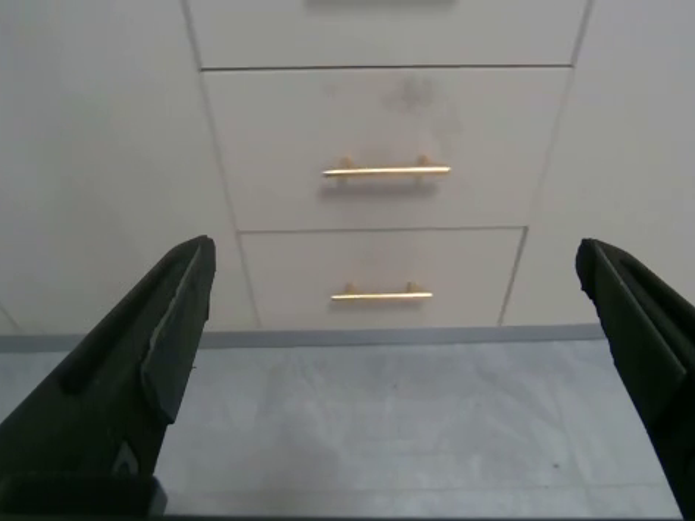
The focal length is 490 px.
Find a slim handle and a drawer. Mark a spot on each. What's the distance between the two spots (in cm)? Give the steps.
Slim handle: pixel (413, 294), depth ≈ 71.1 cm
Drawer: pixel (456, 263), depth ≈ 69.2 cm
Gap in the image plane ≈ 7.4 cm
Depth gap = 71.1 - 69.2 = 1.9 cm
Total distance = sqrt(gap in the image plane^2 + depth gap^2) = sqrt(7.4^2 + 1.9^2) = 7.6 cm
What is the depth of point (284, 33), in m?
0.472
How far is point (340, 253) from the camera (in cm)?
67.2
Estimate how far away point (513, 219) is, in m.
0.642
